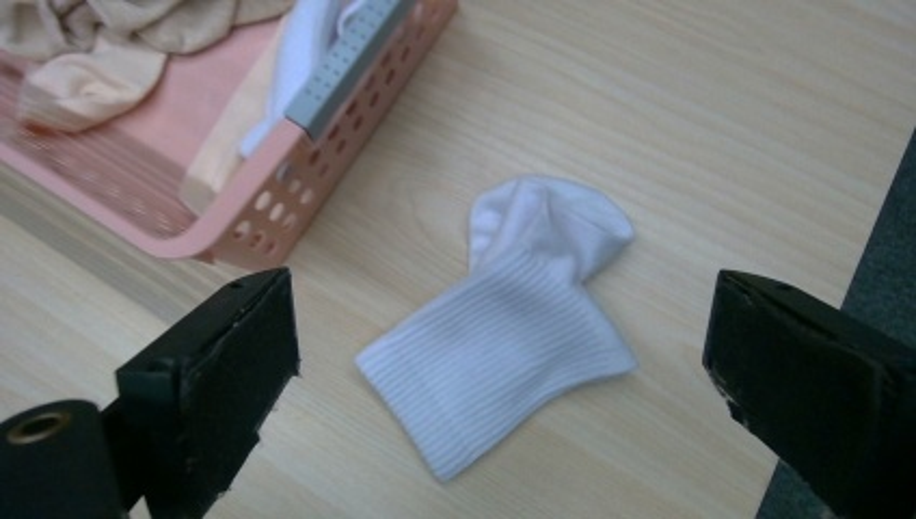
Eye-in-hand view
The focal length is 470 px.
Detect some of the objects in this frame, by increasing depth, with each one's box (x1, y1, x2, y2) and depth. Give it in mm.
- white sock: [240, 0, 341, 158]; 210 mm
- white sock: [356, 175, 635, 480]; 218 mm
- beige sock: [179, 30, 281, 214]; 250 mm
- pink plastic basket: [0, 0, 458, 270]; 256 mm
- beige sock: [17, 30, 166, 132]; 260 mm

